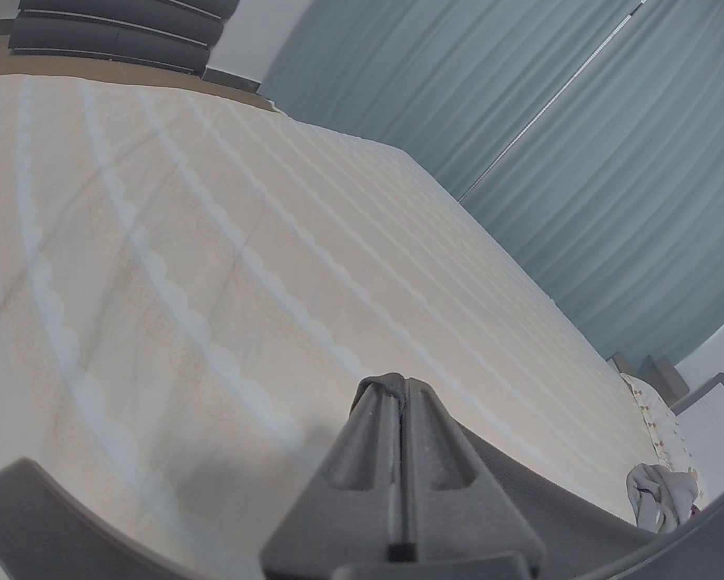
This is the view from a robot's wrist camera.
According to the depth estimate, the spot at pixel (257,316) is 200 millimeters from the camera.
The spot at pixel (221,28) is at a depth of 1067 millimeters.
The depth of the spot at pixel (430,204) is 714 millimeters.
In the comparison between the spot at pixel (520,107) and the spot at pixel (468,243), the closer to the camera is the spot at pixel (468,243).
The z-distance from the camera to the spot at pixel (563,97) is 861 millimeters.
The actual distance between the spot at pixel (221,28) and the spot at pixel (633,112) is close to 2311 millimeters.
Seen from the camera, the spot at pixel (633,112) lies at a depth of 701 millimeters.
